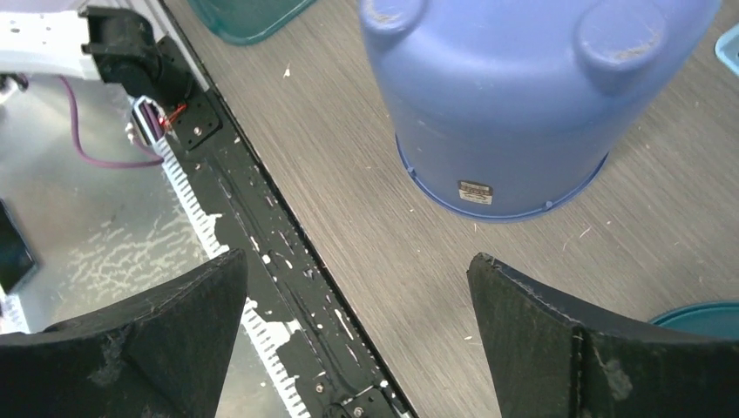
Prompt: Which do the jaws come closer to, the container located at column 519, row 80 or the teal lid located at column 709, row 320?
A: the container
B: the teal lid
Response: A

